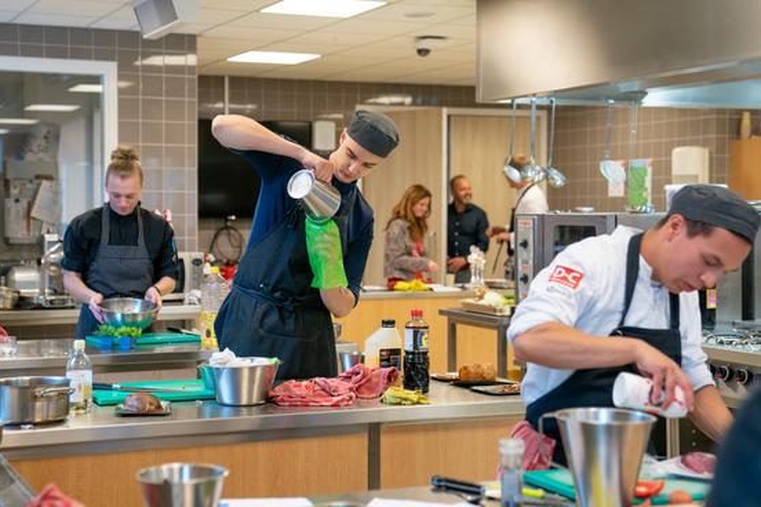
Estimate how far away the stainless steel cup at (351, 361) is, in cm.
415.6
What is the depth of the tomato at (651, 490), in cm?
237.3
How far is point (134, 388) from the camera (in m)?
3.84
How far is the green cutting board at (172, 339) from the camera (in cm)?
556.6
